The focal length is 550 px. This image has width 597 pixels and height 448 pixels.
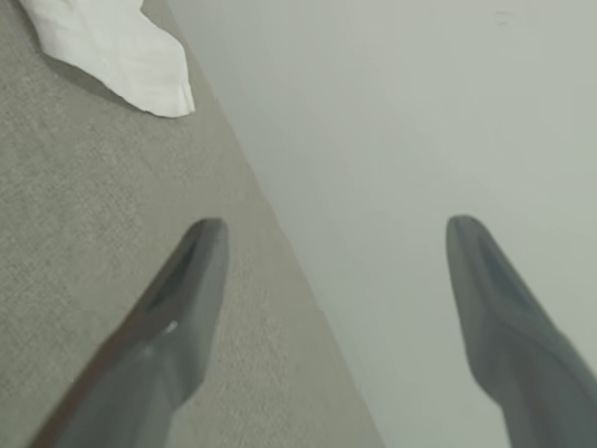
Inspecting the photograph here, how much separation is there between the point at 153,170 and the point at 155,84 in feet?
0.180

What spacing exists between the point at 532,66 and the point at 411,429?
57.6cm

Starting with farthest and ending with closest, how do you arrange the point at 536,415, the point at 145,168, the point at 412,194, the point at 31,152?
the point at 412,194
the point at 145,168
the point at 31,152
the point at 536,415

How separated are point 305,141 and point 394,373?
1.239ft

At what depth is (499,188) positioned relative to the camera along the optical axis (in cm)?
65.1

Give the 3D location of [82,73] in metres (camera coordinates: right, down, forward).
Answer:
(-0.104, -0.073, 0.268)

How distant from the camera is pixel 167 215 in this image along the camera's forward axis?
300mm

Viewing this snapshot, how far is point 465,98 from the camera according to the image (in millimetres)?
607

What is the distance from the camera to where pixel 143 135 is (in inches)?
11.91

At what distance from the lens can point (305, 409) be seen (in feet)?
1.262

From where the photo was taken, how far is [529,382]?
70 millimetres

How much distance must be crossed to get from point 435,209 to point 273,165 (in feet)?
0.691

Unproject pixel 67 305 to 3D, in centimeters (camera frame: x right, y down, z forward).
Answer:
(-8.8, 3.1, 21.9)

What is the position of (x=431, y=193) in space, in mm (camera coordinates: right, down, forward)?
(166, -38, 667)

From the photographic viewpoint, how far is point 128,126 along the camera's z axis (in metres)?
0.293

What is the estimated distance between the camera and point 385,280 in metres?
0.735

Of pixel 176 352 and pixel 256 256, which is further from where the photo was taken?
pixel 256 256

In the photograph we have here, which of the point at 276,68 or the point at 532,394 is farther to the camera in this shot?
the point at 276,68

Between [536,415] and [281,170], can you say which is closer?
[536,415]

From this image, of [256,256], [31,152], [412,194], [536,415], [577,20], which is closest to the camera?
[536,415]

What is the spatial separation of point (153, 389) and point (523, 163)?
2.083 feet

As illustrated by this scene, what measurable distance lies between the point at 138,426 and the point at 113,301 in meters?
0.180

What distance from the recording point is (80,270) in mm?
230
